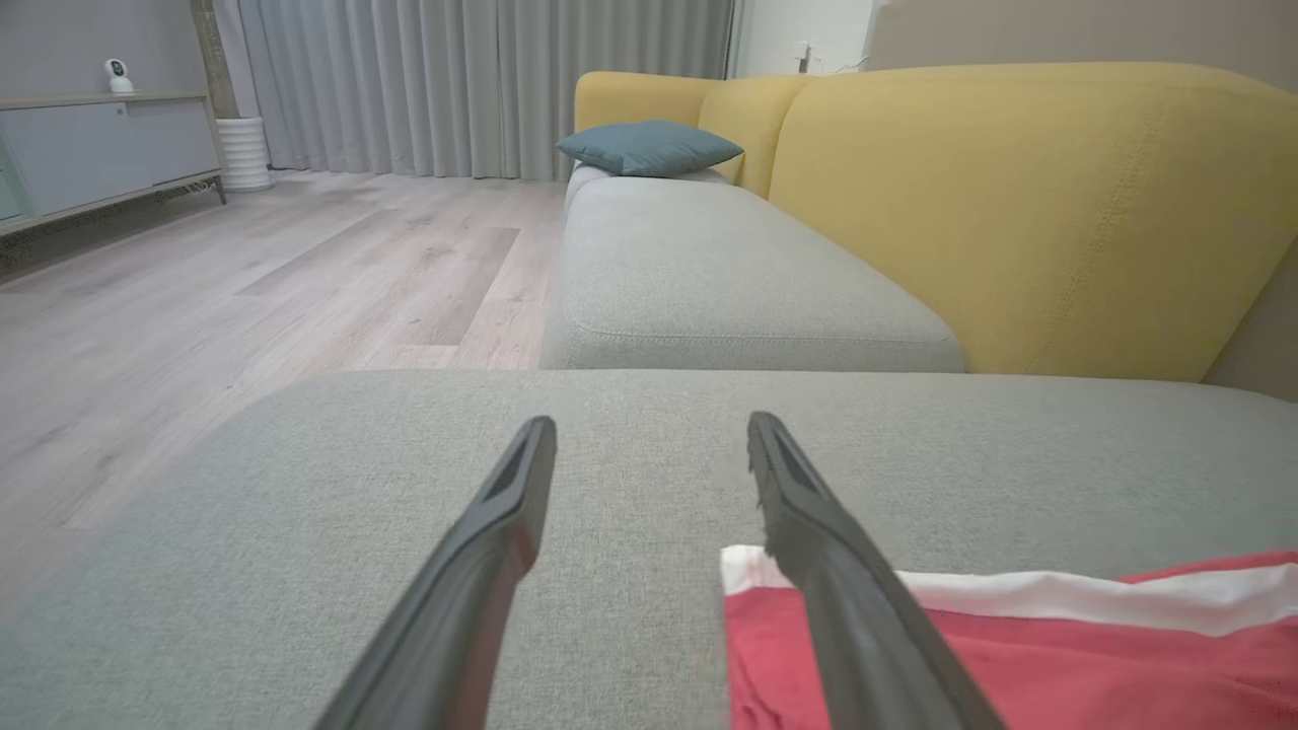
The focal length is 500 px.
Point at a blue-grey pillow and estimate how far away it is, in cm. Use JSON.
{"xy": [655, 148], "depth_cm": 156.0}
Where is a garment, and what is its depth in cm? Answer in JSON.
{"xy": [1160, 650], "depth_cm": 19.0}
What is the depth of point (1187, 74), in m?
0.489
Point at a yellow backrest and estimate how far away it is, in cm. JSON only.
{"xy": [1066, 194], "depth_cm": 55.8}
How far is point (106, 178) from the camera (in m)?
1.715
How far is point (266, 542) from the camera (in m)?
0.250
